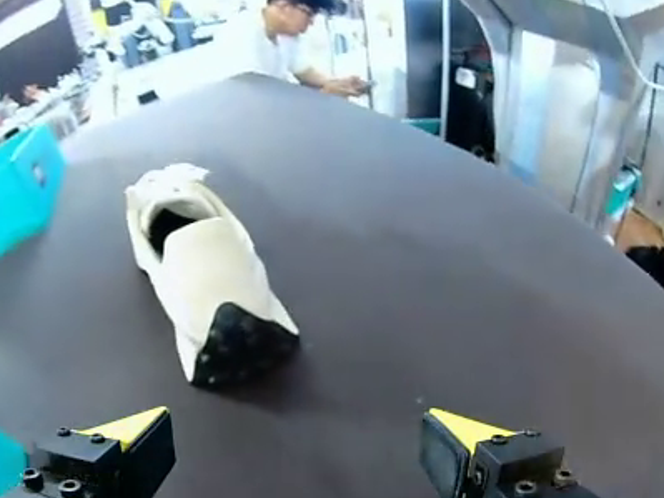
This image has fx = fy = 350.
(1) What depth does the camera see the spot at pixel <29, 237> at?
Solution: 43.8 cm
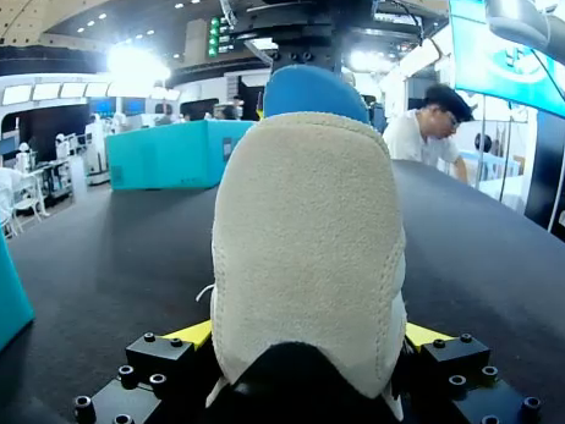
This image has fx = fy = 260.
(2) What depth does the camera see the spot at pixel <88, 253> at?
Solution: 24.5 cm
